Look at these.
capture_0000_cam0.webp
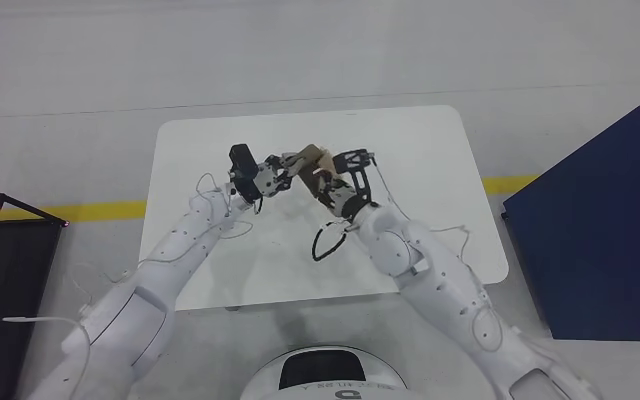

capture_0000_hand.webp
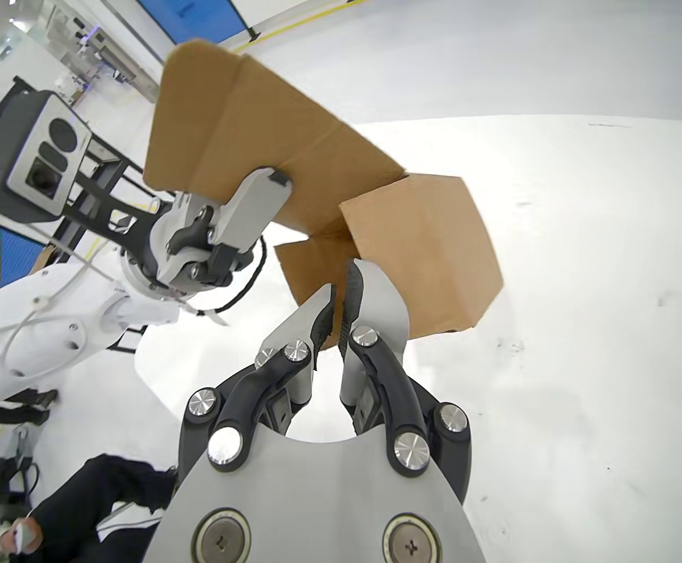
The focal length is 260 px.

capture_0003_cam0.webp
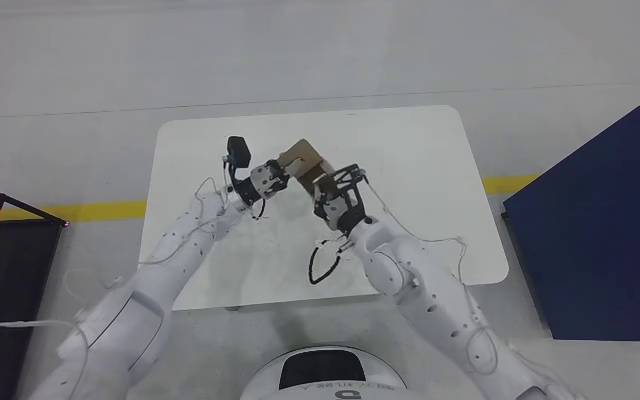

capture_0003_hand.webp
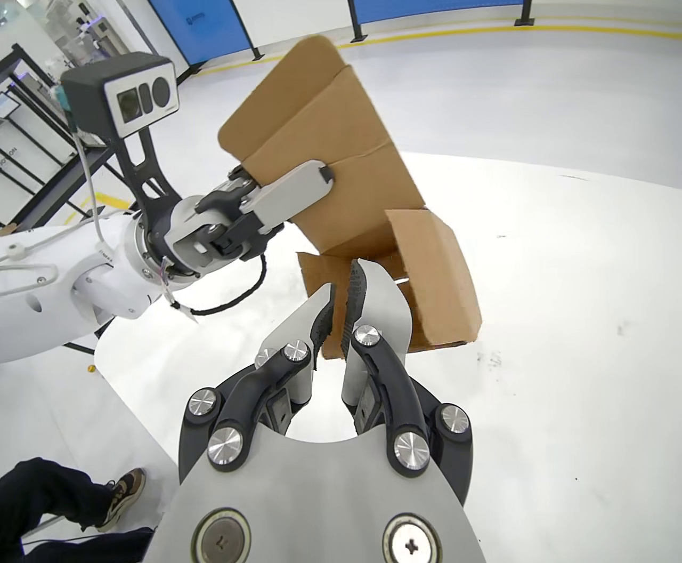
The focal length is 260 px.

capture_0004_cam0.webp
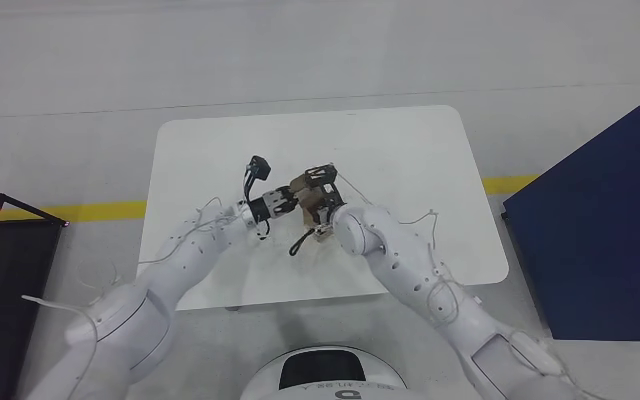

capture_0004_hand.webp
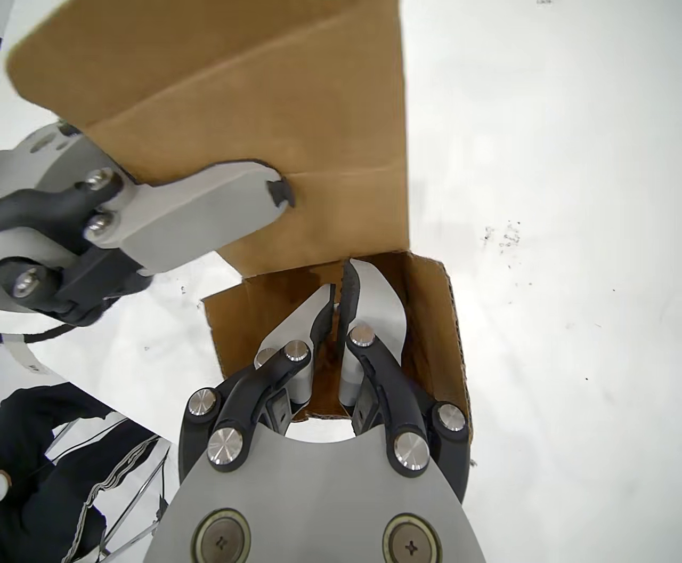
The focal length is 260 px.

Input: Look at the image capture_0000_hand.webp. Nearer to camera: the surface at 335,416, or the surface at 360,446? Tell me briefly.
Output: It's the surface at 360,446.
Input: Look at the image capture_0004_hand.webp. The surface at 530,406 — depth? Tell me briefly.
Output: Maybe 0.177 m.
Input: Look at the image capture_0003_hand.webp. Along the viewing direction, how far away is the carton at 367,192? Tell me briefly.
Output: Estimated at 0.144 m.
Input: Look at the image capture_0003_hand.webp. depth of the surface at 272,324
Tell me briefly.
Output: Its depth is about 0.377 m.
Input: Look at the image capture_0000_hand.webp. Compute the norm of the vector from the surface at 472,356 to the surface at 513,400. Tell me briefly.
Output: Best guess: 0.050 m.
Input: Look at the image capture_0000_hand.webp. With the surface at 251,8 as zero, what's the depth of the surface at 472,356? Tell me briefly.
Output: Close to -2.220 m.
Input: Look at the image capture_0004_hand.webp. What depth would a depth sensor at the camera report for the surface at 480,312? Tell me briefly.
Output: 0.178 m.
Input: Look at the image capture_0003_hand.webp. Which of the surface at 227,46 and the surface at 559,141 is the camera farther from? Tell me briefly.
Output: The surface at 227,46 is deeper.
